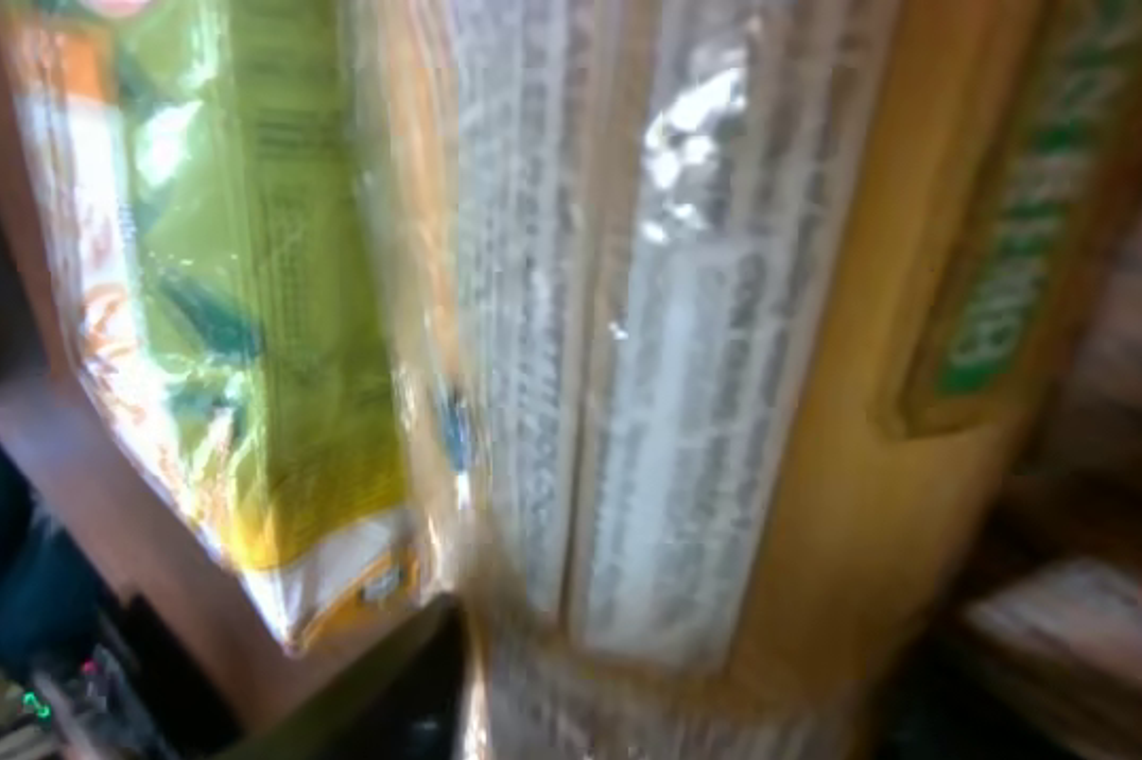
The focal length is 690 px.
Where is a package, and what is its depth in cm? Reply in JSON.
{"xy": [183, 107], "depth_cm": 7.7}
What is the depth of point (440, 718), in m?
0.08
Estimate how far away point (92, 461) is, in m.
0.37
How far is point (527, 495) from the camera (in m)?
0.07
